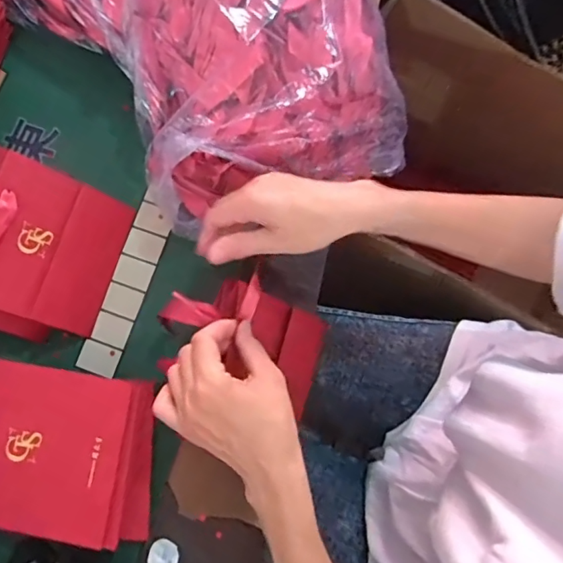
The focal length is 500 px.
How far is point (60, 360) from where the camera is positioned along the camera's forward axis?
0.479 m

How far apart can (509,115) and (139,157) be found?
602mm

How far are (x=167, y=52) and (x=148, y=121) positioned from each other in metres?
0.069

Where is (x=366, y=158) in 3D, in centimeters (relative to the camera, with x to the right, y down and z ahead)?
(7.6, -11.9, 49.6)

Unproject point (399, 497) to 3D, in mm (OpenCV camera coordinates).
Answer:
(104, 201, 513)

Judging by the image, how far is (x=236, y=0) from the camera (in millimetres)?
434

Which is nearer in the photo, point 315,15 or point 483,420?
point 483,420

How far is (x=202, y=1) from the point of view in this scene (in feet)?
1.457

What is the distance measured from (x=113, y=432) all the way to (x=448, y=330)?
37.3 cm

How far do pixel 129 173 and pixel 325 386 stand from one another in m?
0.307

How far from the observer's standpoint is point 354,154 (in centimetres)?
48.7

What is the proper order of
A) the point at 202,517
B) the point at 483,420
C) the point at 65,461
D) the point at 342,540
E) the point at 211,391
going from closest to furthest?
the point at 211,391 < the point at 483,420 < the point at 65,461 < the point at 202,517 < the point at 342,540

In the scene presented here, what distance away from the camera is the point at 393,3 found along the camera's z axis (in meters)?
0.723

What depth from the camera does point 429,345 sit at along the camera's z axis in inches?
22.82

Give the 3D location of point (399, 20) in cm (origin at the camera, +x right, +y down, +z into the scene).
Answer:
(16.1, -37.7, 74.2)

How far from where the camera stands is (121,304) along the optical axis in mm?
497

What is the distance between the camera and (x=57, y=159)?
1.682 ft

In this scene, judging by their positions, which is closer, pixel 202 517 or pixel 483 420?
pixel 483 420

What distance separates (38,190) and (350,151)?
0.971 ft

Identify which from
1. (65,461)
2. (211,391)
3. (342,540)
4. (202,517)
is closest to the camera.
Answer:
(211,391)

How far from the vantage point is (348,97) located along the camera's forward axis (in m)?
0.473
